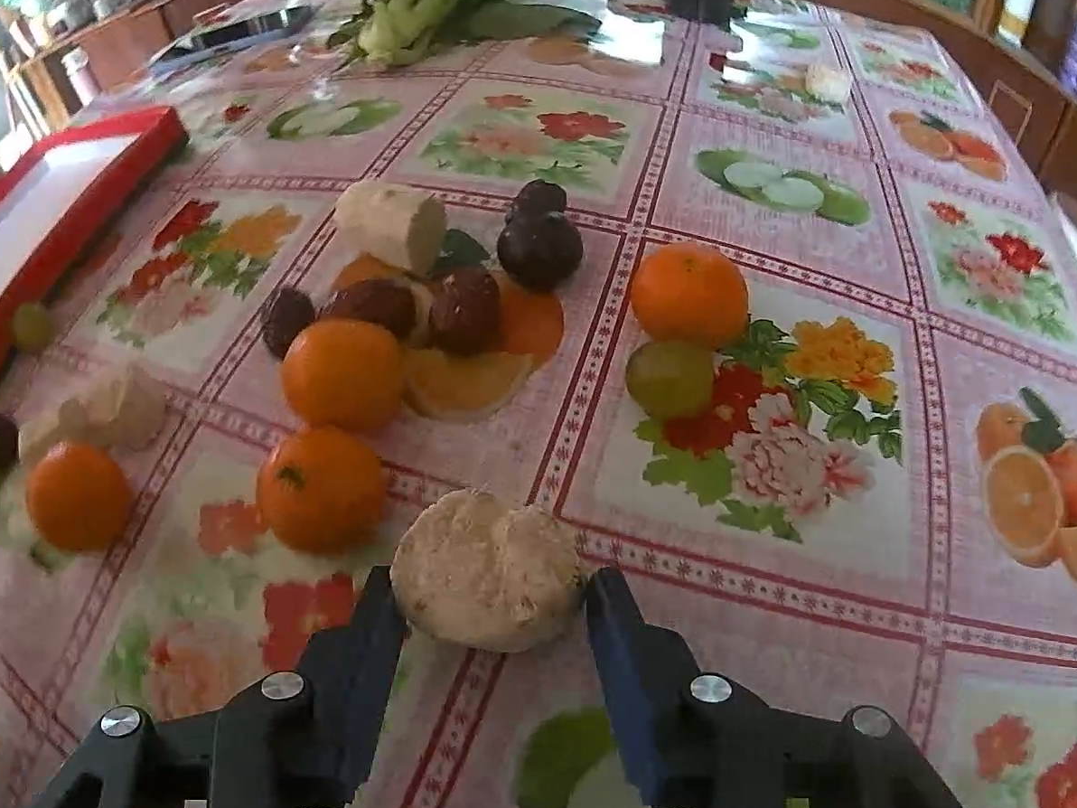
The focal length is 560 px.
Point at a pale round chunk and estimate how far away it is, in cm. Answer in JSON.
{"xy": [489, 569], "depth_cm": 10.7}
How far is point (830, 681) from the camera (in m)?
0.11
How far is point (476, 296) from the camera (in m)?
0.17
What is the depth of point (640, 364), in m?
0.15
